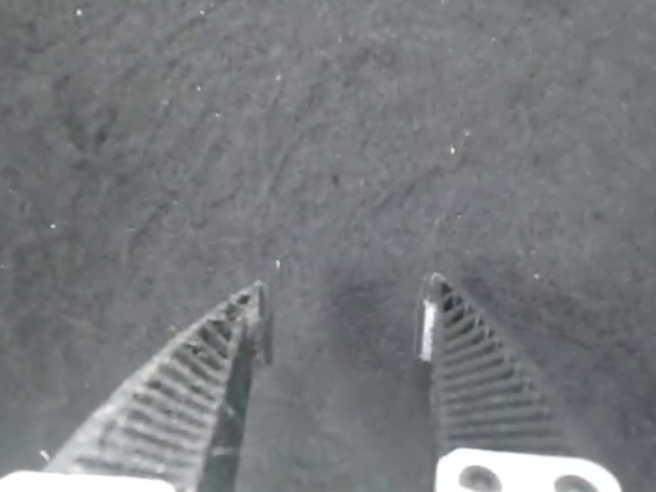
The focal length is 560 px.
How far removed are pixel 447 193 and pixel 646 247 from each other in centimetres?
5.0

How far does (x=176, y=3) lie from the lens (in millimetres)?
144

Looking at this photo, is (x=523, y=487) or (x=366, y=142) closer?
(x=523, y=487)

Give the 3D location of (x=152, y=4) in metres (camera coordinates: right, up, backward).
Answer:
(-0.046, 0.063, -0.145)

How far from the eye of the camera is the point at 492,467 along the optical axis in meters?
0.077

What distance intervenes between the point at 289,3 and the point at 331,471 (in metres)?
0.120

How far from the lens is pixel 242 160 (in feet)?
0.473

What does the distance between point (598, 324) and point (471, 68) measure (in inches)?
2.79

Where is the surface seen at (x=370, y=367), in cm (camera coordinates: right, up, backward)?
(1.1, -3.1, -14.3)

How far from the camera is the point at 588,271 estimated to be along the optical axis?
5.52 inches

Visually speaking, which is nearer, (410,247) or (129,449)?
(129,449)

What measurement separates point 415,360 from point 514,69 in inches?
3.04

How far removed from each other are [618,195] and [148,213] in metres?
0.119

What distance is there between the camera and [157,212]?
5.72 inches

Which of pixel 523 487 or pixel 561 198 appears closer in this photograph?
pixel 523 487

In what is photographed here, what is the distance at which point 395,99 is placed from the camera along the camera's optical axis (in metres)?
0.142

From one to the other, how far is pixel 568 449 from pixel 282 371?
0.076 metres

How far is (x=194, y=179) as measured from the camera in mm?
145

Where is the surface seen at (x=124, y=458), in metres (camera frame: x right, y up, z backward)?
(-0.029, -0.031, -0.082)

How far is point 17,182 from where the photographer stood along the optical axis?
147 mm

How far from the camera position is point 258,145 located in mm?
144
